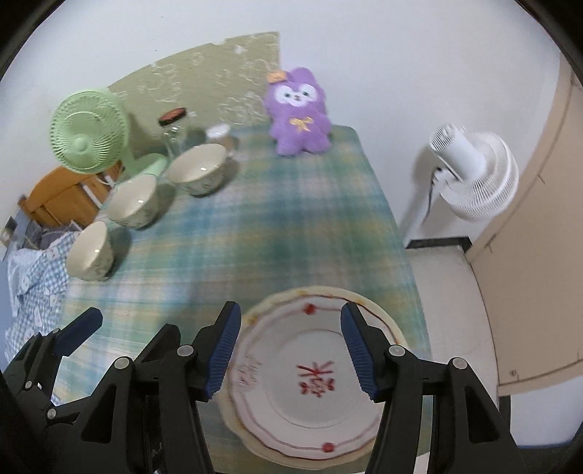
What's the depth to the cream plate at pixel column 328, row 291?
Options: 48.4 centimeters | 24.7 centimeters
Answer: 24.7 centimeters
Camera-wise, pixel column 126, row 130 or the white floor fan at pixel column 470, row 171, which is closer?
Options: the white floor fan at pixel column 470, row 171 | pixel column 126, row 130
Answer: pixel column 126, row 130
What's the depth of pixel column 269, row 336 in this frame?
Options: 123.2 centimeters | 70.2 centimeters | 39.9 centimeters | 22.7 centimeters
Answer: 22.7 centimeters
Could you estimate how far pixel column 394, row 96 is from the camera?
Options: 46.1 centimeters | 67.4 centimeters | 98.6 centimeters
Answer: 46.1 centimeters
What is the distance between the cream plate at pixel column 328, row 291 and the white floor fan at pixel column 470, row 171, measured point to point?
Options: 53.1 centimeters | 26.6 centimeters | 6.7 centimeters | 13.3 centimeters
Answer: 53.1 centimeters
